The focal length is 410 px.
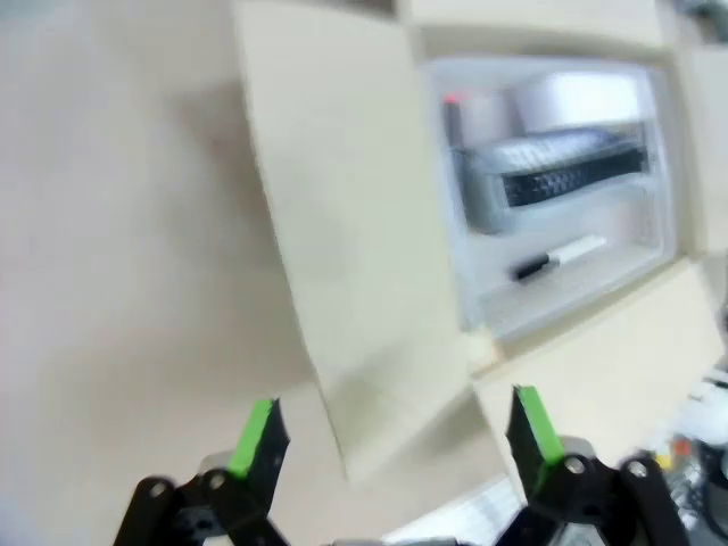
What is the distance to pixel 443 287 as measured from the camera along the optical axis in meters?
0.25

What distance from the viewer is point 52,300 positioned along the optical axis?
26.7 cm

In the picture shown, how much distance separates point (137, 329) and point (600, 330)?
1.289 ft

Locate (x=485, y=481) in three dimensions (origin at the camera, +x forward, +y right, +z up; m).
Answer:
(0.437, 0.144, -0.241)

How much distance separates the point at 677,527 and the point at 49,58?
0.45 meters

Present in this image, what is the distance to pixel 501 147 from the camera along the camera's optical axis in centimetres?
30.1

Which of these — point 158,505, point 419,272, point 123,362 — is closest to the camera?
point 158,505

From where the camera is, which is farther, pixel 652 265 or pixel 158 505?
pixel 652 265

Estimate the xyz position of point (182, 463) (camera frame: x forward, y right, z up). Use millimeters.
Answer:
(316, -160, -163)

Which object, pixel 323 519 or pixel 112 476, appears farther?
pixel 323 519

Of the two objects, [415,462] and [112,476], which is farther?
[415,462]

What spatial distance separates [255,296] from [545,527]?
285mm

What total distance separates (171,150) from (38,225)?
12.9 centimetres

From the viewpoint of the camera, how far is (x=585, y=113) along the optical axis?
1.043 ft

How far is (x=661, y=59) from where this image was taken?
0.34 metres

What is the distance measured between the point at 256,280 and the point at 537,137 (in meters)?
0.26

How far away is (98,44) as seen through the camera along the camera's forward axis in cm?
25.1

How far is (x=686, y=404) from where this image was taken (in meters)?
0.59

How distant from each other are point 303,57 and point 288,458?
323 mm

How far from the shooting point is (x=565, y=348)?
12.37 inches

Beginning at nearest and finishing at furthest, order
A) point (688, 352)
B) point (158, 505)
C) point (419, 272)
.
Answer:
point (158, 505), point (419, 272), point (688, 352)

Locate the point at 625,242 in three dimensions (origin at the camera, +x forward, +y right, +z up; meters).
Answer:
(0.456, 0.334, 0.047)

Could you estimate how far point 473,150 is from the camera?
308 millimetres
